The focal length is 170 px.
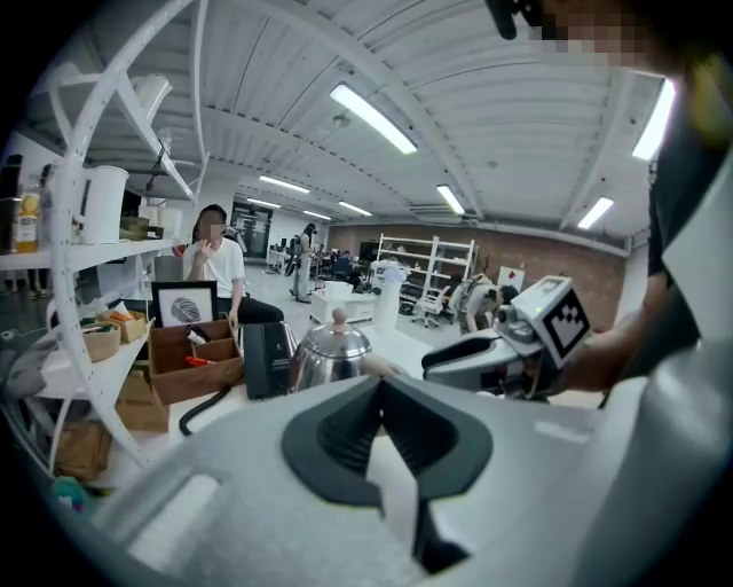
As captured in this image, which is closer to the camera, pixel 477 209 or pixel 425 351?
pixel 425 351

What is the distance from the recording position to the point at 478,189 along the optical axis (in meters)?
2.86

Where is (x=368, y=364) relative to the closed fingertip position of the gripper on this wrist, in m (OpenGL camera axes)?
(-0.015, -0.044, -0.107)

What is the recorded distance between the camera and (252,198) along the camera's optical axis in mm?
4253

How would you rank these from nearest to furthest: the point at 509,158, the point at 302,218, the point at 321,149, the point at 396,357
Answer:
1. the point at 396,357
2. the point at 509,158
3. the point at 321,149
4. the point at 302,218

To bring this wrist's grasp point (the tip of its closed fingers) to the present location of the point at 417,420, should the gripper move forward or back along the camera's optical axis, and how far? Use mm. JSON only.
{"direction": "back", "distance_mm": 41}

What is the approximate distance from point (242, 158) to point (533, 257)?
6971 mm

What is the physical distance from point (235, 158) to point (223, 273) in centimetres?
372.5

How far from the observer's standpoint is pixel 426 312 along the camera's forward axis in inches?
137.86

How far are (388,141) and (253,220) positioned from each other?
4567mm

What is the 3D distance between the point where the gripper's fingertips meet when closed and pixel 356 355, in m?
0.12

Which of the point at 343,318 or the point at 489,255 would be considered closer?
the point at 343,318

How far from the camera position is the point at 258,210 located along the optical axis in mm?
4476

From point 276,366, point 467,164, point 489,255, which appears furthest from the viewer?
point 489,255

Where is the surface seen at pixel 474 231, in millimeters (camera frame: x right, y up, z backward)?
(2604, 1530, -3974)

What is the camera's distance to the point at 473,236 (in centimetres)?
397.7

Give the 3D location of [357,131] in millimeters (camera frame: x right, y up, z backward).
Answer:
(-228, 2288, -1962)

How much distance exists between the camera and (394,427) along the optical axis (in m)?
0.08

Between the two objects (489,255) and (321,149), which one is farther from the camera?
(489,255)

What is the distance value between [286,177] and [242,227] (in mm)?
2128

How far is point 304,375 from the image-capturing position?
0.668 ft

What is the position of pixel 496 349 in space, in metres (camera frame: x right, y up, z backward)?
(0.141, -0.068, -0.169)

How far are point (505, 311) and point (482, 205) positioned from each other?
14.937 feet

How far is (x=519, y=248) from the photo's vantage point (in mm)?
3353

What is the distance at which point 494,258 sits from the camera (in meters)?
3.69

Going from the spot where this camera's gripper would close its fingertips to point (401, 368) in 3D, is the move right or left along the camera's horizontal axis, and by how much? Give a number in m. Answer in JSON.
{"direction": "right", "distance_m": 0.028}

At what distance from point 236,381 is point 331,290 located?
2.00 meters
